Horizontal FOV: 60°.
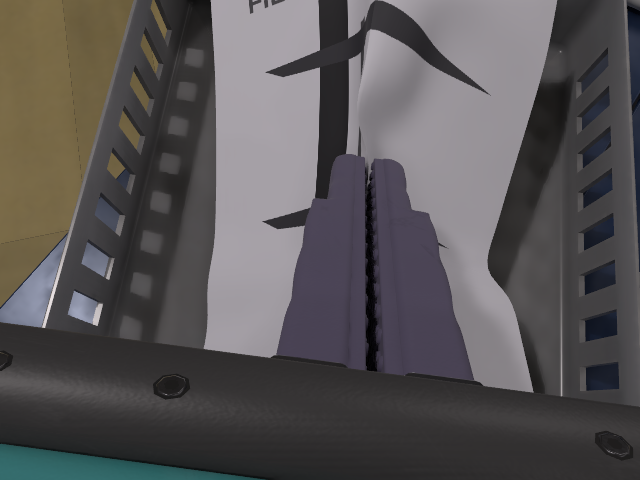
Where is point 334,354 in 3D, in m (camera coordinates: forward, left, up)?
(0.098, -0.003, -0.020)

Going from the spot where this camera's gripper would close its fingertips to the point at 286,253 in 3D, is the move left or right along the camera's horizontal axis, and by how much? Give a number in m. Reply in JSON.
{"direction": "left", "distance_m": 0.031}

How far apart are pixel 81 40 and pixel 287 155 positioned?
1.174m

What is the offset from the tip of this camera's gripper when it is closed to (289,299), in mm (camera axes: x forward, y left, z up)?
(17, 29, -44)

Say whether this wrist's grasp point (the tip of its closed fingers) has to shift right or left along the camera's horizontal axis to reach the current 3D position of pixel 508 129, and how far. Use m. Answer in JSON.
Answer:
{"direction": "right", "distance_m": 0.074}

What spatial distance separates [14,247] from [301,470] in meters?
1.178

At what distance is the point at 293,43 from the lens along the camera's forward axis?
0.848 ft

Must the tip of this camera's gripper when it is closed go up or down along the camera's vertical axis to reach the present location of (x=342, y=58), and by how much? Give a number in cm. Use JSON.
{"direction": "up", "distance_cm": 6.0}

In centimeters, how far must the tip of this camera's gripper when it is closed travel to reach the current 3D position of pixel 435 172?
5.2

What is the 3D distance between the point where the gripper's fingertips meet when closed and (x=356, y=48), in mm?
69

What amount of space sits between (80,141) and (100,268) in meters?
0.952

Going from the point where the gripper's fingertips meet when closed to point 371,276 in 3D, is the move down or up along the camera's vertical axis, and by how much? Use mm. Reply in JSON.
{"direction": "down", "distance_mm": 30}

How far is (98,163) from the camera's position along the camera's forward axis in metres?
0.258

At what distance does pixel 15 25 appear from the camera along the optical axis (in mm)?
1230

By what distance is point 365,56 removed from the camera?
0.698 feet

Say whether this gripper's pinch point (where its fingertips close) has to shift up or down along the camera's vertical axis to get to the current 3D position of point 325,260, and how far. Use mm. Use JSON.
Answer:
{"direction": "down", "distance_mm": 25}

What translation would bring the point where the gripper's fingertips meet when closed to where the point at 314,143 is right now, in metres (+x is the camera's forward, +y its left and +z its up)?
(0.034, 0.019, 0.022)

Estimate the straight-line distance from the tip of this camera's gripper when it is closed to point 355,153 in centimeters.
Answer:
2.3

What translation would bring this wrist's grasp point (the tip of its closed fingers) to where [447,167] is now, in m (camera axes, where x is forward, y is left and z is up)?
(0.041, -0.041, 0.013)

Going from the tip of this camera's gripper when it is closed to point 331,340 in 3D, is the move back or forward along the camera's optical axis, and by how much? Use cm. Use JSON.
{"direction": "back", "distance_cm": 10.5}
